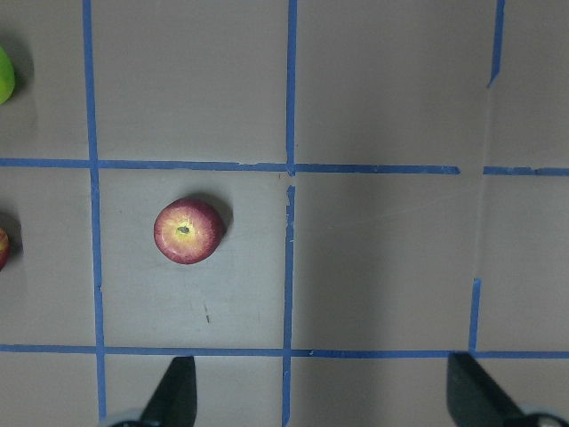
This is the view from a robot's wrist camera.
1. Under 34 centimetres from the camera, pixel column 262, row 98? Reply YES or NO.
NO.
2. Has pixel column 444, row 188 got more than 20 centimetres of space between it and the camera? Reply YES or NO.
YES.
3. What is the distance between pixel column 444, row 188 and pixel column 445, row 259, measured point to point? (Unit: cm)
They're about 9.0 centimetres apart.
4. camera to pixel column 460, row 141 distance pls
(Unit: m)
It's 0.500 metres away.
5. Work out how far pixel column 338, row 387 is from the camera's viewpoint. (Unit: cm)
It's about 54.0 centimetres away.
